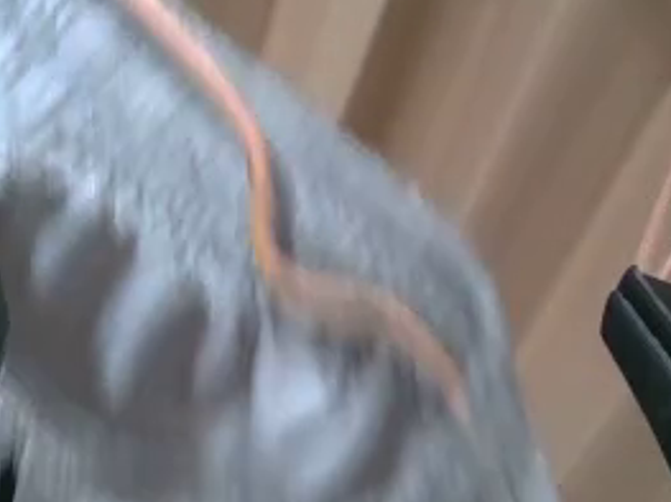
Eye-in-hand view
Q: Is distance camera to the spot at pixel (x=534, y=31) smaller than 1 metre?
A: Yes
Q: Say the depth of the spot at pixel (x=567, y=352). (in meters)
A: About 0.79 metres
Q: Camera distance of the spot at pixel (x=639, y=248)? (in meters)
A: About 0.73 metres
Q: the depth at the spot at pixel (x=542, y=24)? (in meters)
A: About 0.70 metres
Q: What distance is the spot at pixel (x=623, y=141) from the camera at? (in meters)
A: About 0.70 metres
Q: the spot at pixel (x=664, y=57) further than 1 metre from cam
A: No
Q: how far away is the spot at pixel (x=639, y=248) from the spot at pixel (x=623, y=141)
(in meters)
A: About 0.09 metres
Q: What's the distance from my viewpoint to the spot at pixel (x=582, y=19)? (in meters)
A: About 0.68 metres
